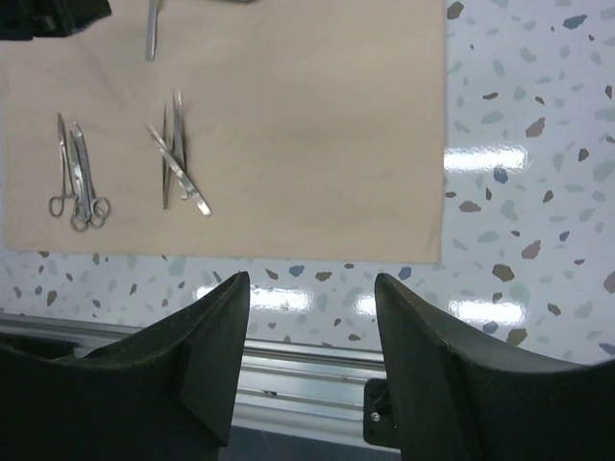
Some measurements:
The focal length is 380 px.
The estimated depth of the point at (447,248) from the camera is 0.391 meters.
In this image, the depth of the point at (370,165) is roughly 0.407 meters.
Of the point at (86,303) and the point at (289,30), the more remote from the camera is the point at (86,303).
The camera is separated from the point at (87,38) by 0.498 meters.
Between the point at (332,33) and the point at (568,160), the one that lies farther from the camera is the point at (332,33).
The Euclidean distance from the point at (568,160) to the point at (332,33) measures 0.276 meters.
